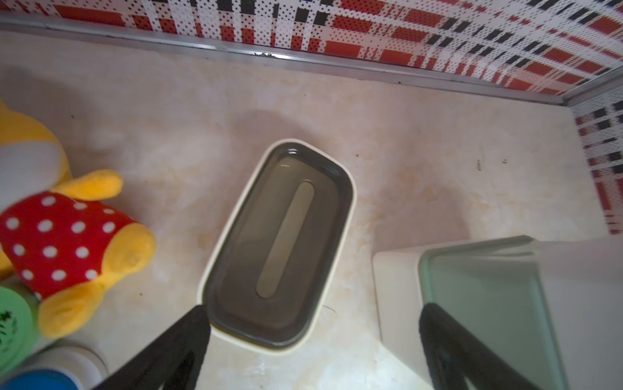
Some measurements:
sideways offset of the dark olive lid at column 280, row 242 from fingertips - Left: 3.6 centimeters.
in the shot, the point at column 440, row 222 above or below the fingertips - Above.
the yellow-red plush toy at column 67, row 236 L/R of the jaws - Left.
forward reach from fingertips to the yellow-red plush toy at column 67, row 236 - 8.5 centimeters.
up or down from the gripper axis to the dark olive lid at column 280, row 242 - Down.
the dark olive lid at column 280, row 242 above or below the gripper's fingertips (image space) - Above.
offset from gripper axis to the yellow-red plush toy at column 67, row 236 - Left: 20.5 centimeters; down: 2.4 centimeters.
